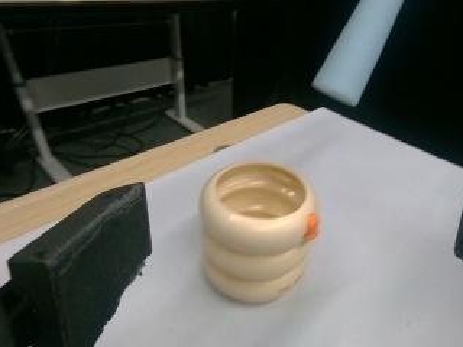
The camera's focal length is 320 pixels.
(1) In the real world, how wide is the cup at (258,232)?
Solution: 9.9 cm
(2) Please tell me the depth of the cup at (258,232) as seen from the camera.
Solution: 23.5 cm
